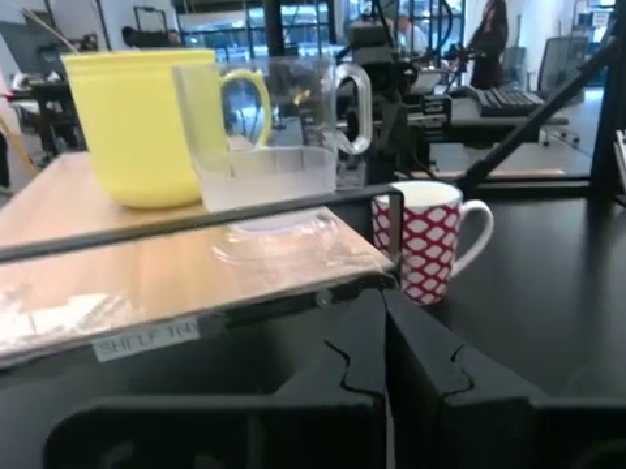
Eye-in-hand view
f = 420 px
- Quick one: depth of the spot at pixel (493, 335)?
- about 347 mm
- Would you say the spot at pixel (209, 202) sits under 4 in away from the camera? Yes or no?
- no
